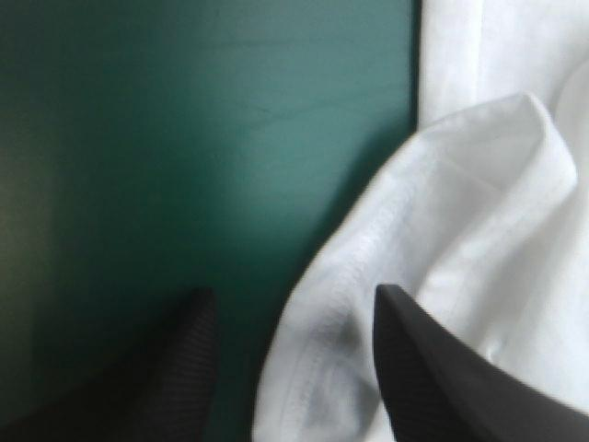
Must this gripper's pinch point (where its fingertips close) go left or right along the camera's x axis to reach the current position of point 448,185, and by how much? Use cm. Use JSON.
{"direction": "right", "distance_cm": 4.5}

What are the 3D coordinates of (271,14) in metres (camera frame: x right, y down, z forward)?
(-0.005, -0.049, 0.121)

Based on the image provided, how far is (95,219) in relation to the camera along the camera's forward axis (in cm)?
11.9

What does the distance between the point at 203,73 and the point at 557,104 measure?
0.350 feet

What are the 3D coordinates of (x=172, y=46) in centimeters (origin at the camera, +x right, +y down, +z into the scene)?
(-3.0, -3.8, 11.5)

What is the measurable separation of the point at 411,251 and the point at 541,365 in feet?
0.175

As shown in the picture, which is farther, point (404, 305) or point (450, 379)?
point (404, 305)

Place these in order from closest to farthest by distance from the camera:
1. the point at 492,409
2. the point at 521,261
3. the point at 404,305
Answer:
the point at 492,409 < the point at 404,305 < the point at 521,261

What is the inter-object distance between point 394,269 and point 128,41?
0.095 meters

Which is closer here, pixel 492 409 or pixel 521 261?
pixel 492 409

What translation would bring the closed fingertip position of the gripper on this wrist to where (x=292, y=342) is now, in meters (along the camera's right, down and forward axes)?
(-0.001, 0.009, 0.009)

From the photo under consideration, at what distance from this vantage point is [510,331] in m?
0.140

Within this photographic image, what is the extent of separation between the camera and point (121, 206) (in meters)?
0.120

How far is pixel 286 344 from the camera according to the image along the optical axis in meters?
0.129

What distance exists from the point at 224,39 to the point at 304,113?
2.8 centimetres

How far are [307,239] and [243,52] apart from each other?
5.4cm

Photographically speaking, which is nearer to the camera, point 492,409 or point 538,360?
point 492,409

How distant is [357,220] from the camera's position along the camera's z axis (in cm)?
12.9

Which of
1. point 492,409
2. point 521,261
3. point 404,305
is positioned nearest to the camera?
point 492,409

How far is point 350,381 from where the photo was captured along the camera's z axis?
13.5 centimetres

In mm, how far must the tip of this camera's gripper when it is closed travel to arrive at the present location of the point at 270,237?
23

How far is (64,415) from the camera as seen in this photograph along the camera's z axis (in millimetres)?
65

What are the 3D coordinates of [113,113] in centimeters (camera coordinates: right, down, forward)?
(-4.5, -2.2, 11.7)

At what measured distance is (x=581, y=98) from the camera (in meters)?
0.139

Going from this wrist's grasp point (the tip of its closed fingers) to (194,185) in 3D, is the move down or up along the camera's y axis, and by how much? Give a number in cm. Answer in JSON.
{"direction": "up", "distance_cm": 3.5}

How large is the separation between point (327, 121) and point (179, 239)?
5.2 centimetres

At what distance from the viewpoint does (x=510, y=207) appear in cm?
13.0
